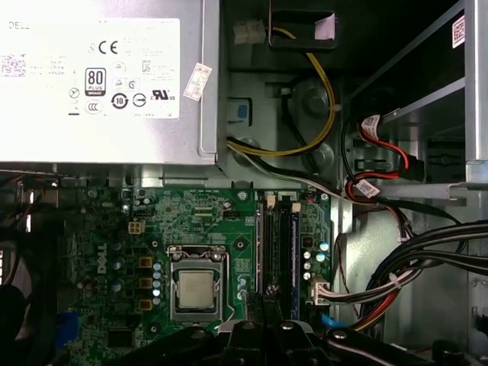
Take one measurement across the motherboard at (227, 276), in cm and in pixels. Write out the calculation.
Real size: about 23.5 cm
Edges: (62, 276), (329, 276)
Size in the image = 329 - 62 = 267 px
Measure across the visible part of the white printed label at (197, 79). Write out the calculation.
Real size: about 1.5 cm
Edges: (190, 98), (204, 65)
Size in the image = sqrt((204 - 190)^2 + (98 - 65)^2) = 36 px
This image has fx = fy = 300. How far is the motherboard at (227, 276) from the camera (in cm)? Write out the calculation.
Depth = focal length * real size / size in the image = 300 * 23.5 / 267 = 26.4 cm
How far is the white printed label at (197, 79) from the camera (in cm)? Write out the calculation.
Depth = focal length * real size / size in the image = 300 * 1.5 / 36 = 12.5 cm
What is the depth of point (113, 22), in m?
0.13
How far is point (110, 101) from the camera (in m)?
0.12
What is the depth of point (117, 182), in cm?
26.9
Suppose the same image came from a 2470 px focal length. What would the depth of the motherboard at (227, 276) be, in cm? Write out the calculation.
Depth = focal length * real size / size in the image = 2470 * 23.5 / 267 = 217.4 cm
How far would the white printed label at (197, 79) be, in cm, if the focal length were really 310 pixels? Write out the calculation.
Depth = focal length * real size / size in the image = 310 * 1.5 / 36 = 12.9 cm
